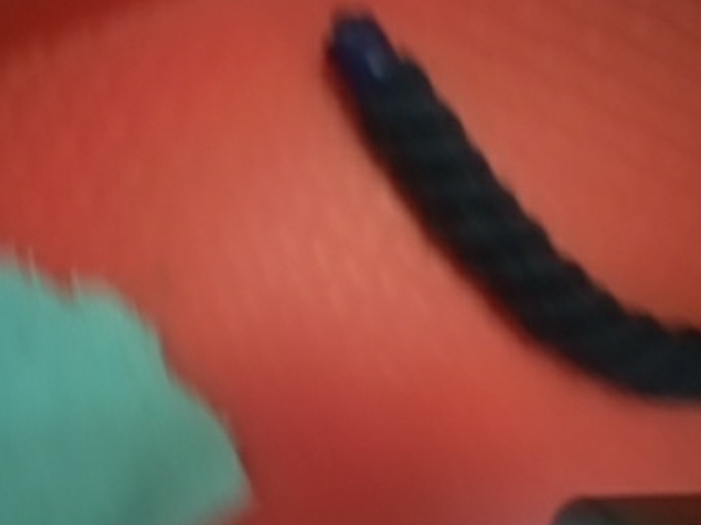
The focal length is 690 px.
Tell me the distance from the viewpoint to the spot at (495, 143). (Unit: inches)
around 6.1 inches
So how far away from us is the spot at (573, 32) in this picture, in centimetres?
around 15.7 centimetres
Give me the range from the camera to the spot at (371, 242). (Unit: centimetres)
around 15.1 centimetres
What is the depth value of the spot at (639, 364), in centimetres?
around 13.8 centimetres
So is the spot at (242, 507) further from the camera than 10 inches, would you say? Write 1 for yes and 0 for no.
0
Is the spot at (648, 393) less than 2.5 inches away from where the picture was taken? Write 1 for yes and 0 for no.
0
